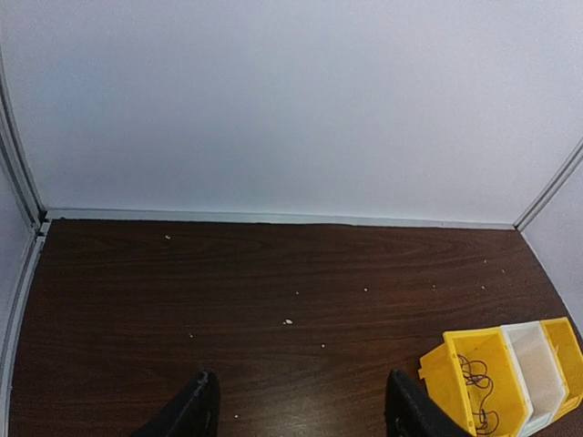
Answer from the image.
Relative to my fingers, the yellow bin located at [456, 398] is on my right.
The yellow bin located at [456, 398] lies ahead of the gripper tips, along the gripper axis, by 13 cm.
